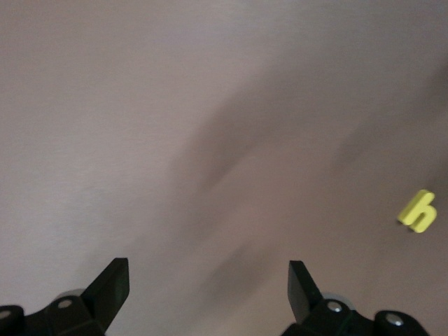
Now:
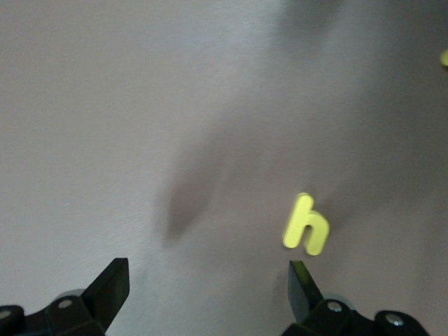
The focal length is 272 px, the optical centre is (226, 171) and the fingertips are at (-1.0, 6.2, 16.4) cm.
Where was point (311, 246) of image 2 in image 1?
[420, 226]
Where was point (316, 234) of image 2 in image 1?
[425, 219]
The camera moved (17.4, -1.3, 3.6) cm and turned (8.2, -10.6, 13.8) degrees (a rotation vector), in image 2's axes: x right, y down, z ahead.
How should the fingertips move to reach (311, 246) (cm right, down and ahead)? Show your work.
Same point in image 1: (420, 226)
Lens distortion: small
With the camera's turn undone = (420, 226) rotated by (-8.2, 10.6, -13.8) degrees = (532, 216)
Disparity in x = 532 - 311 = 221 px
Pixels from centre = 532 - 226 = 306 px
Depth = (focal length * move right - pixels from centre * move ahead) / disparity = (272 * 17.4 - 306 * 3.6) / 221 = (4732.8 - 1101.6) / 221 = 3631.2 / 221 = 16.4 cm
Right of the camera = (x - centre x) * depth / focal length = (311 - 226) * 16.4 / 272 = 5.1 cm
Down from the camera = (y - centre y) * depth / focal length = (246 - 171) * 16.4 / 272 = 4.5 cm
From the fingertips = (right, down, depth) - fingertips = (5.1, 4.5, 16.4) - (-1.0, 6.2, 16.4) = (6.1, -1.7, 0.0) cm
Between the fingers? no
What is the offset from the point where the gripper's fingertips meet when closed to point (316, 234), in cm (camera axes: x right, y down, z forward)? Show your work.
Same point in image 1: (425, 219)
Lens distortion: small
With the camera's turn undone = (425, 219) rotated by (-8.2, 10.6, -13.8) degrees = (535, 206)
Disparity in x = 535 - 316 = 219 px
Pixels from centre = 535 - 226 = 309 px
Depth = (focal length * move right - pixels from centre * move ahead) / disparity = (272 * 17.4 - 309 * 3.6) / 219 = (4732.8 - 1112.4) / 219 = 3620.4 / 219 = 16.5 cm
Right of the camera = (x - centre x) * depth / focal length = (316 - 226) * 16.5 / 272 = 5.5 cm
Down from the camera = (y - centre y) * depth / focal length = (234 - 171) * 16.5 / 272 = 3.8 cm
From the fingertips = (right, down, depth) - fingertips = (5.5, 3.8, 16.5) - (-1.0, 6.2, 16.4) = (6.5, -2.4, 0.1) cm
Between the fingers? no
